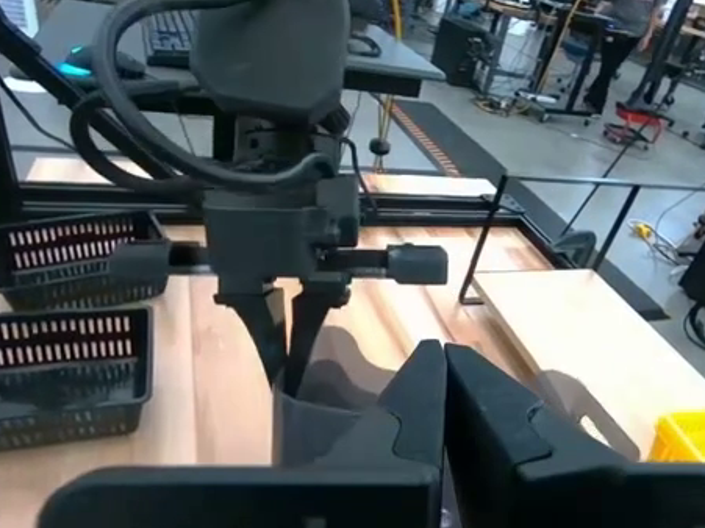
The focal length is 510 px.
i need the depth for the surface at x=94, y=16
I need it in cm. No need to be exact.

122 centimeters

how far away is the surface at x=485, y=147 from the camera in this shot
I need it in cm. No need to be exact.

363 centimeters

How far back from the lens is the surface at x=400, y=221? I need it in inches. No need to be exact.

31 inches

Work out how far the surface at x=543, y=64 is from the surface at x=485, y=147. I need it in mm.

1569 millimeters

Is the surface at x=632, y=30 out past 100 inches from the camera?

yes

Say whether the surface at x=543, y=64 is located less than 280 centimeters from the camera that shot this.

no

